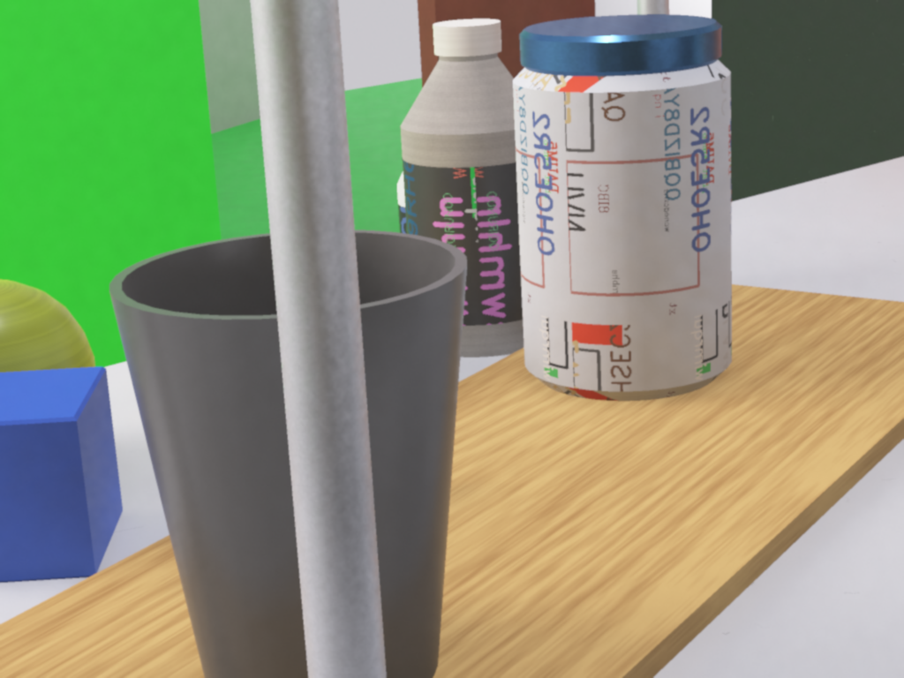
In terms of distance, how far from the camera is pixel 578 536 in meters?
0.530

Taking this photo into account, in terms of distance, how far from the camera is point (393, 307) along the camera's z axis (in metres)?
0.388

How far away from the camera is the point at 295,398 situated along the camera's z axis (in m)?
0.309

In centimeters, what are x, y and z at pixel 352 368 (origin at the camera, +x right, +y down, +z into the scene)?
(-1.8, 0.5, 30.8)

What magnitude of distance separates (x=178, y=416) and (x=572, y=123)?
269mm

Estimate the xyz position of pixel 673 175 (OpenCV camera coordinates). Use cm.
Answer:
(8.3, -6.2, 62.5)

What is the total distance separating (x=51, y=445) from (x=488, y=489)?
0.486ft

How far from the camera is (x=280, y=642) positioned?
0.414 m

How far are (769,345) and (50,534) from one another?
32.7 cm

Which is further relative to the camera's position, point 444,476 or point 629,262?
point 629,262

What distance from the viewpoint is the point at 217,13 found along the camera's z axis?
5345 millimetres

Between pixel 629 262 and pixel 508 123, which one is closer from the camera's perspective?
pixel 629 262

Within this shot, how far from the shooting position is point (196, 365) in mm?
388

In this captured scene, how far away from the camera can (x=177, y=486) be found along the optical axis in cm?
41.1

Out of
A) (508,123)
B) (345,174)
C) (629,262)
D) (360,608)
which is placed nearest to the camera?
(345,174)

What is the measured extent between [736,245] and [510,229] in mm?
231

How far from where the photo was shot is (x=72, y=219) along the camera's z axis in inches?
75.03
